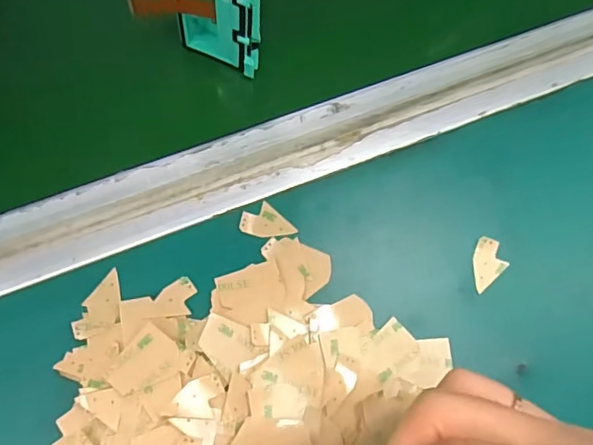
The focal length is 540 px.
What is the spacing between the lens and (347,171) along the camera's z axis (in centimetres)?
27.1

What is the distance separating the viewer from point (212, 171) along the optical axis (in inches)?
10.33

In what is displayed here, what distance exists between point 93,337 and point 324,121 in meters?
0.153

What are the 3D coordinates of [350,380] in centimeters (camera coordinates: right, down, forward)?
(2.3, 6.8, 23.4)

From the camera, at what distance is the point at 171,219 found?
0.254 meters

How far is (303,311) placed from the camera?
0.243 meters

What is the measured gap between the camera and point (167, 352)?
22.5 cm

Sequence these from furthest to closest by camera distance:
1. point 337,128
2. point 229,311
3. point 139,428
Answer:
point 337,128 → point 229,311 → point 139,428

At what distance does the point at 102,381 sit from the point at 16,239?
0.080m

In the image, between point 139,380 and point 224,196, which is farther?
point 224,196

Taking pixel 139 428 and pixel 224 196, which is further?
pixel 224 196

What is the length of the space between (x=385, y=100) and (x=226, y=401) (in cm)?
16.9

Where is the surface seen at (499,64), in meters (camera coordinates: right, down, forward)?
(0.108, -0.085, 0.294)

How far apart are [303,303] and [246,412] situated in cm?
5.4

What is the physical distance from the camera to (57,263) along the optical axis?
24.3cm

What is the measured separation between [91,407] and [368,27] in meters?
0.275

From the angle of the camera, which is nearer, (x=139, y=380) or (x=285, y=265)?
(x=139, y=380)

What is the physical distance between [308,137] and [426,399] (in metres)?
0.145

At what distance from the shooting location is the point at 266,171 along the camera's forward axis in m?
0.265

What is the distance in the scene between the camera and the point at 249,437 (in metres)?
0.218

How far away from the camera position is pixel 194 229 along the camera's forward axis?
25.5 centimetres

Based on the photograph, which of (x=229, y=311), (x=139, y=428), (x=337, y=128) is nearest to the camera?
(x=139, y=428)

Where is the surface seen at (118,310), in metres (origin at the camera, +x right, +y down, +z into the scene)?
(-0.080, 0.040, 0.237)
